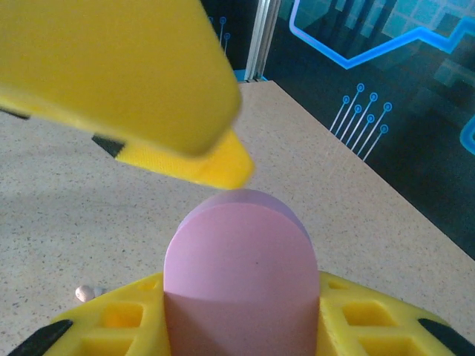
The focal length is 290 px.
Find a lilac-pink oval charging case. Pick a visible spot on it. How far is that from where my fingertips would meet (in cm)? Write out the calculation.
Where the fingertips would meet: pixel (242, 288), depth: about 9.3 cm
Lilac-pink oval charging case: pixel (241, 283), depth: about 7.1 cm
Ahead = object depth - fingertip depth = 7.1 - 9.3 = -2.2 cm
Right of the fingertips: about -0.1 cm
Down from the fingertips: about -1.0 cm
Total distance = sqrt(ahead^2 + right^2 + down^2) = sqrt((-2.2)^2 + (-0.1)^2 + (-1.0)^2) = 2.4 cm
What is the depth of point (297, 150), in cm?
61.6
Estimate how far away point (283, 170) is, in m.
0.563
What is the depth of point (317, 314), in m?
0.070
